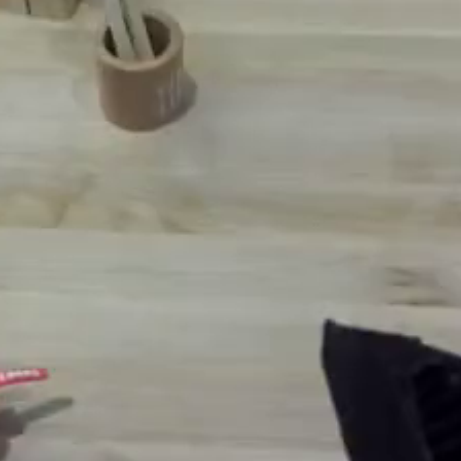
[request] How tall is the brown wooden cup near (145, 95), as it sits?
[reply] 2.3 inches
